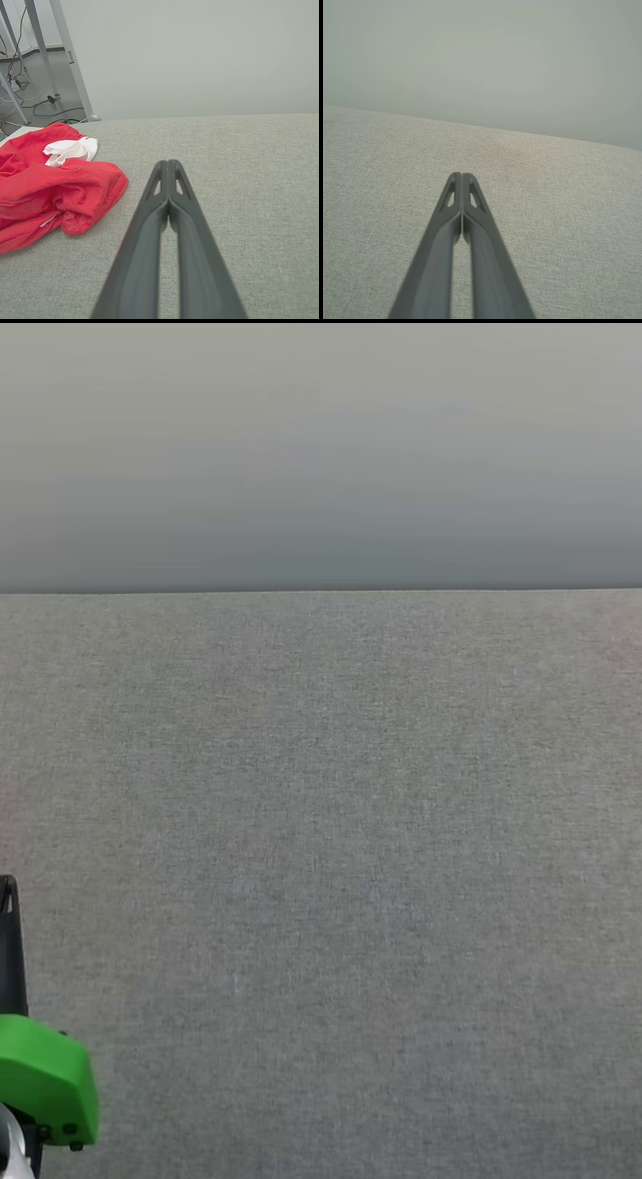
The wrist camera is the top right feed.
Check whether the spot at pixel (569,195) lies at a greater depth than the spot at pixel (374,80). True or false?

False.

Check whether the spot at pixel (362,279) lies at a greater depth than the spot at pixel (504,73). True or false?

False.

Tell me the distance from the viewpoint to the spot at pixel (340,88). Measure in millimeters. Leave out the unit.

662

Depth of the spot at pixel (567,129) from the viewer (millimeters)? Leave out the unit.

654

